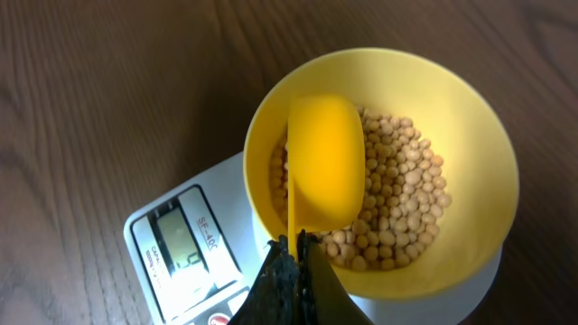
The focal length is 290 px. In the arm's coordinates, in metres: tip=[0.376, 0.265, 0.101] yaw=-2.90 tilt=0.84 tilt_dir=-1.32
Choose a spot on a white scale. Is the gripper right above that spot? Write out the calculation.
White scale: pixel (197, 238)
Spot straight below the gripper: (288, 279)
Offset right in the picture ~ -0.057 m
Offset up in the picture ~ 0.022 m
Picture right, in the arm's axes = (cos(yaw), sin(yaw)) = (cos(-2.90), sin(-2.90)) = (-0.971, -0.239)
Picture up, in the arm's axes = (-sin(yaw), cos(yaw)) = (0.239, -0.971)
Move = offset right * picture right + offset up * picture up = -0.057 * (-0.971, -0.239) + 0.022 * (0.239, -0.971) = (0.061, -0.008) m
Target = tip + move = (0.376, 0.265) + (0.061, -0.008) = (0.437, 0.257) m
Distance to move = sqrt(0.061**2 + (-0.008)**2) = 0.062 m
Lined up (within 0.02 m)? 0.062 >= 0.02, so no
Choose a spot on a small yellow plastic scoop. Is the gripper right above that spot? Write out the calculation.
Small yellow plastic scoop: pixel (326, 148)
Spot straight below the gripper: (288, 279)
Offset right in the picture ~ 0.016 m
Offset up in the picture ~ 0.045 m
Picture right, in the arm's axes = (cos(yaw), sin(yaw)) = (cos(-2.90), sin(-2.90)) = (-0.971, -0.239)
Picture up, in the arm's axes = (-sin(yaw), cos(yaw)) = (0.239, -0.971)
Move = offset right * picture right + offset up * picture up = 0.016 * (-0.971, -0.239) + 0.045 * (0.239, -0.971) = (-0.005, -0.048) m
Target = tip + move = (0.376, 0.265) + (-0.005, -0.048) = (0.371, 0.217) m
Distance to move = sqrt((-0.005)**2 + (-0.048)**2) = 0.048 m
Lined up (within 0.02 m)? 0.048 >= 0.02, so no
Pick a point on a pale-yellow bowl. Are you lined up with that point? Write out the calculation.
Pale-yellow bowl: pixel (388, 79)
Spot straight below the gripper: (288, 279)
Offset right in the picture ~ 0.055 m
Offset up in the picture ~ 0.100 m
Picture right, in the arm's axes = (cos(yaw), sin(yaw)) = (cos(-2.90), sin(-2.90)) = (-0.971, -0.239)
Picture up, in the arm's axes = (-sin(yaw), cos(yaw)) = (0.239, -0.971)
Move = offset right * picture right + offset up * picture up = 0.055 * (-0.971, -0.239) + 0.100 * (0.239, -0.971) = (-0.030, -0.110) m
Target = tip + move = (0.376, 0.265) + (-0.030, -0.110) = (0.346, 0.155) m
Distance to move = sqrt((-0.030)**2 + (-0.110)**2) = 0.114 m
Lined up (within 0.02 m)? 0.114 >= 0.02, so no
